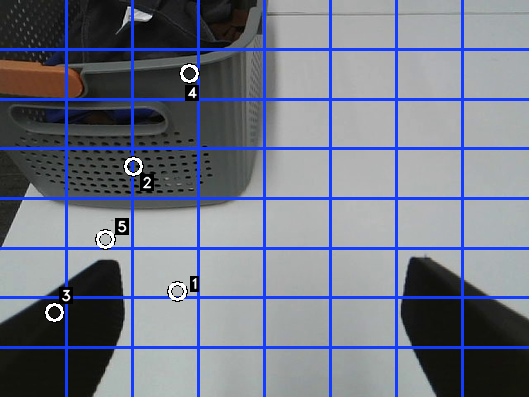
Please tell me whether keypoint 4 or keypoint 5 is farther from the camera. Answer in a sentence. Keypoint 5 lies farther out.
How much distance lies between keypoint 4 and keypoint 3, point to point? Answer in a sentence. They're about 22.7 cm apart.
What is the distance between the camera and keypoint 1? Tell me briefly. Maybe 37.5 cm.
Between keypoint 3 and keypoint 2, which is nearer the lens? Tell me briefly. Keypoint 3, by the look of it.
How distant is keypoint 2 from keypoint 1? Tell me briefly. 12.2 cm or so.
